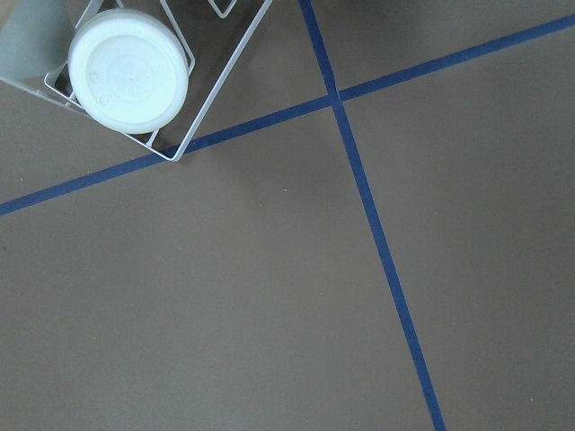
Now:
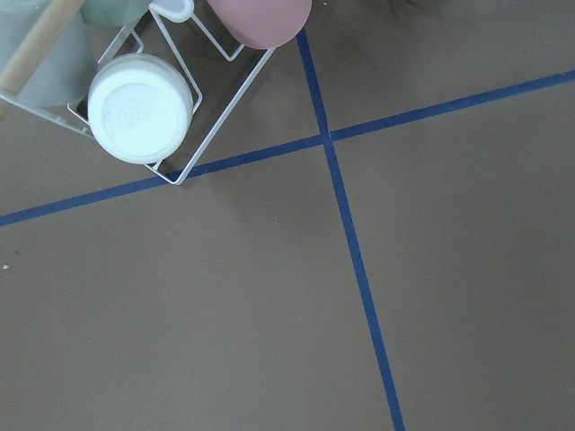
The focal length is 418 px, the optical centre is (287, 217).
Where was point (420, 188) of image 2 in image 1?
[440, 146]
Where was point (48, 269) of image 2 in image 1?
[41, 264]
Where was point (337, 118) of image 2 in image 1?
[345, 76]
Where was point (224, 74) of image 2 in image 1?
[217, 35]
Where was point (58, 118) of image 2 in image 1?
[37, 91]
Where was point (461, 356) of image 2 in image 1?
[492, 322]
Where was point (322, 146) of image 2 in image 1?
[330, 108]
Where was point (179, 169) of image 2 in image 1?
[175, 144]
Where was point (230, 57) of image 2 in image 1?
[223, 13]
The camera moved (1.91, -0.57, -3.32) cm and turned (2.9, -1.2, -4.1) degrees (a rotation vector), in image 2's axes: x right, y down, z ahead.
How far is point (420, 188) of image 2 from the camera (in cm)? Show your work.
In image 1: (440, 146)
Lens distortion: small
With the camera's turn undone = (440, 146) rotated by (-2.9, 1.2, 4.1) degrees = (453, 179)
Parallax in x = 453 - 420 = 33 px
Pixels from centre = 453 - 287 = 166 px
Depth = (focal length · move right - pixels from centre · move ahead) / parallax = (418 · 1.91 - 166 · (-3.32)) / 33 = (798.38 - (-551.12)) / 33 = 1349.5 / 33 = 40.9 cm
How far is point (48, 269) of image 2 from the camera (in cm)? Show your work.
In image 1: (41, 264)
Lens distortion: small
With the camera's turn undone = (41, 264) rotated by (-2.9, 1.2, 4.1) degrees = (48, 267)
Parallax in y = 267 - 269 = -2 px, too small to triangulate
Estimated depth ≈ 42.4 cm
